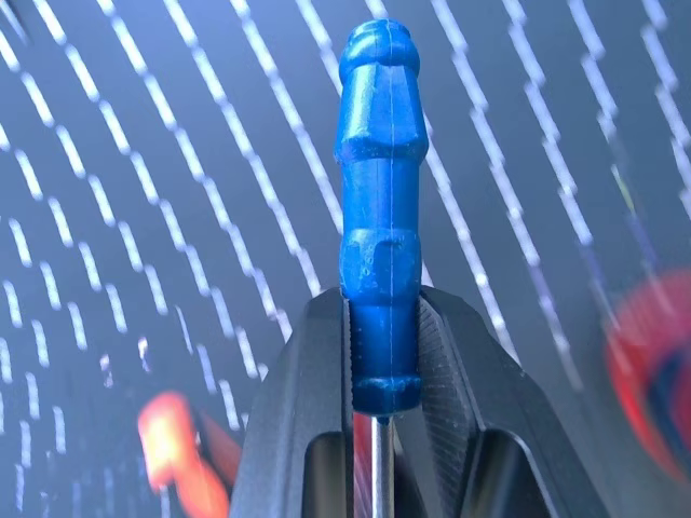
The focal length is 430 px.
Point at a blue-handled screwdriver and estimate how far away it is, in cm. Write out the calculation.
Position in the image: (380, 205)
Endpoints: (339, 266), (420, 268)
Apparent span = sqrt((420 - 339)^2 + (268 - 266)^2) = 81 px
True span: about 1.8 cm
Distance from the camera = focal length * true span / apparent span = 430 * 1.8 / 81 = 9.6 cm
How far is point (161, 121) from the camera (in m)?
0.162
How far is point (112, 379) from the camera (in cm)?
18.6
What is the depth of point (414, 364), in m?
0.090
